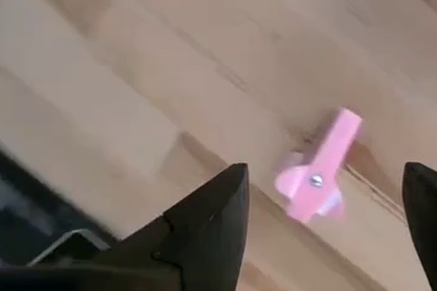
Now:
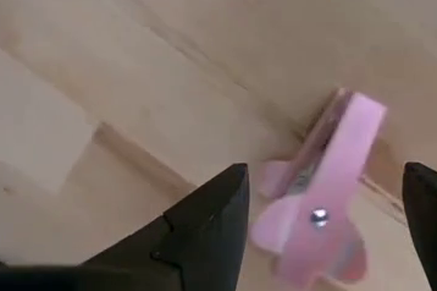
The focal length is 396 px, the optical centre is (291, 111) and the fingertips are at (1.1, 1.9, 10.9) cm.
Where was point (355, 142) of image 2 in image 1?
[341, 137]
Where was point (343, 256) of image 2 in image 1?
[330, 203]
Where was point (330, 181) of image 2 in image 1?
[324, 160]
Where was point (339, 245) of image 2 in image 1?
[328, 197]
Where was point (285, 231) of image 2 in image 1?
[295, 185]
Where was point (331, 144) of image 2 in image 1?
[325, 138]
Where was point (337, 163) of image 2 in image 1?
[329, 149]
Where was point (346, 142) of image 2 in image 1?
[335, 137]
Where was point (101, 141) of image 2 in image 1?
[182, 143]
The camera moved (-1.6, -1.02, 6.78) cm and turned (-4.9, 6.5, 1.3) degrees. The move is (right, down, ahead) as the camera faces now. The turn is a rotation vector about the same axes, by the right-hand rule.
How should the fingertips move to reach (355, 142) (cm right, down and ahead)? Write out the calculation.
In image 1: (341, 137)
Lens distortion: small
Corrected for the turn = (341, 137) rotated by (4.9, -6.5, -1.3) degrees = (296, 102)
Disparity in x = 296 − 355 = -59 px
Pixels from centre = 296 − 291 = 5 px
Depth = (focal length × move right − pixels from centre × move ahead) / disparity = (396 × (-1.6) − 5 × 6.78) / (-59) = (-633.6 − 33.9) / (-59) = -667.5 / (-59) = 11.3 cm
Right of the camera = (x − centre x) × depth / focal length = (355 − 291) × 11.3 / 396 = 1.8 cm
Down from the camera = (y − centre y) × depth / focal length = (142 − 111) × 11.3 / 396 = 0.9 cm
From the fingertips = (right, down, depth) − fingertips = (1.8, 0.9, 11.3) − (1.1, 1.9, 10.9) = (0.7, -1.0, 0.4) cm
Would closing now pinch that exact spot? maybe
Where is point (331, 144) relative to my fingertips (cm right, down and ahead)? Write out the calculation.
In image 1: (325, 138)
Lens distortion: small
Corrected for the turn = (325, 138) rotated by (4.9, -6.5, -1.3) degrees = (280, 104)
Disparity in x = 280 − 331 = -51 px
Pixels from centre = 280 − 291 = -11 px
Depth = (focal length × move right − pixels from centre × move ahead) / disparity = (396 × (-1.6) − (-11) × 6.78) / (-51) = (-633.6 − (-74.58)) / (-51) = -559.02 / (-51) = 11.0 cm
Right of the camera = (x − centre x) × depth / focal length = (331 − 291) × 11.0 / 396 = 1.1 cm
Down from the camera = (y − centre y) × depth / focal length = (144 − 111) × 11.0 / 396 = 0.9 cm
From the fingertips = (right, down, depth) − fingertips = (1.1, 0.9, 11.0) − (1.1, 1.9, 10.9) = (0.0, -1.0, 0.1) cm
Would closing now pinch that exact spot? yes
